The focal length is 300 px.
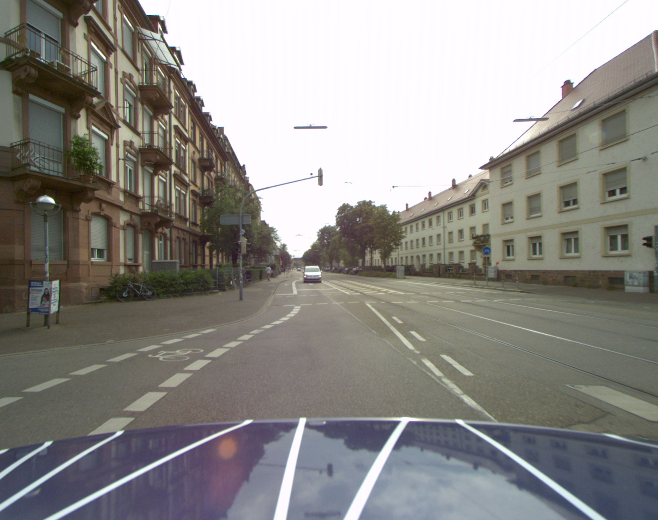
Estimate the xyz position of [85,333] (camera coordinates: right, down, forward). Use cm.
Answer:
(-654, 197, 753)

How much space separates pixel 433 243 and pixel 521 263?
27548 millimetres

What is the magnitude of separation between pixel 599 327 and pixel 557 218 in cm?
1581

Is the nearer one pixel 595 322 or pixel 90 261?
pixel 595 322

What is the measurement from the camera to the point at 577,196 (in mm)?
20309

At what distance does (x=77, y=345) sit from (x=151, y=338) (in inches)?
60.0

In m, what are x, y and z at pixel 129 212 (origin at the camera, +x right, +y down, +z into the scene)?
(-10.41, -2.46, 14.91)

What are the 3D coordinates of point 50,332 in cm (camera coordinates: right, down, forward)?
(-752, 195, 749)

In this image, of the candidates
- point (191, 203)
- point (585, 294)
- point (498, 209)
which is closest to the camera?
point (585, 294)

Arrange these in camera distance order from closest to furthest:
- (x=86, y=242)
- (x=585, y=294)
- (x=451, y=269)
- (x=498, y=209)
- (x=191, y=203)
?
1. (x=86, y=242)
2. (x=585, y=294)
3. (x=191, y=203)
4. (x=498, y=209)
5. (x=451, y=269)

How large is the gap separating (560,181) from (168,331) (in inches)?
962

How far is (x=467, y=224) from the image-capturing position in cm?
4256

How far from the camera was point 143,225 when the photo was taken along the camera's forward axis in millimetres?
16408

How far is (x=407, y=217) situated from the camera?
66.7m

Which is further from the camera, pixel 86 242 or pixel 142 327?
pixel 86 242

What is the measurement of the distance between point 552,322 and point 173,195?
22.0 metres

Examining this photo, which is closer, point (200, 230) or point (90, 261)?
point (90, 261)

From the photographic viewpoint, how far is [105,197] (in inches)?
506

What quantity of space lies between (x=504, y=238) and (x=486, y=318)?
19591mm

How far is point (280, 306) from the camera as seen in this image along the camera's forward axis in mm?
13280

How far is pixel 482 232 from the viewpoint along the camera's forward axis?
39.4 metres

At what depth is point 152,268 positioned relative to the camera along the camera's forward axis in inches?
707

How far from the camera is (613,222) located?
18.1 meters
